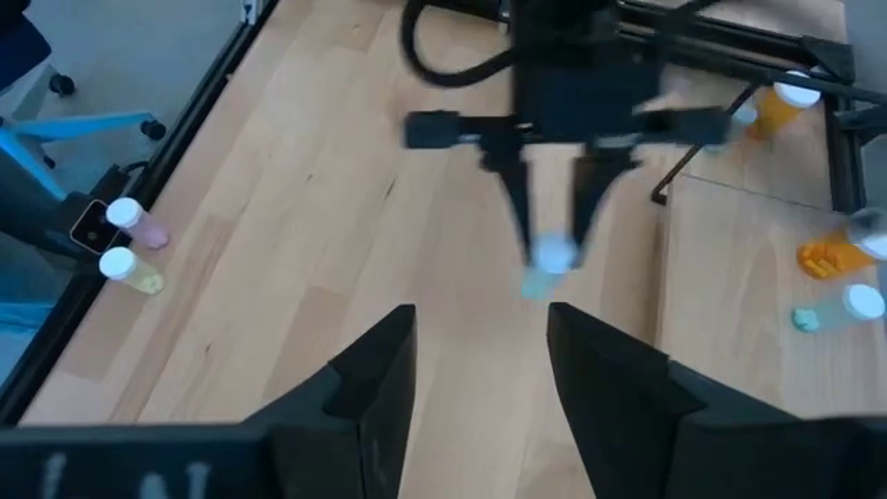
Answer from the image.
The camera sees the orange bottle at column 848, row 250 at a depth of 37.3 cm.
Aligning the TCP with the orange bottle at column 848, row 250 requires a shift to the right.
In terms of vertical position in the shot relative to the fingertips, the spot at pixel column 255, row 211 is further up.
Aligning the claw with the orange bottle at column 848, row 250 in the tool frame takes 33.4 cm to the right and 8.2 cm down.
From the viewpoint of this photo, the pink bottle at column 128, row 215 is 39.4 cm away.
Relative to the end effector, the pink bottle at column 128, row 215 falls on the left.
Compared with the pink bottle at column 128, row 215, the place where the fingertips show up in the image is lower.
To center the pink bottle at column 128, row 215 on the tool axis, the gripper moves 29.1 cm to the left and 6.0 cm down.
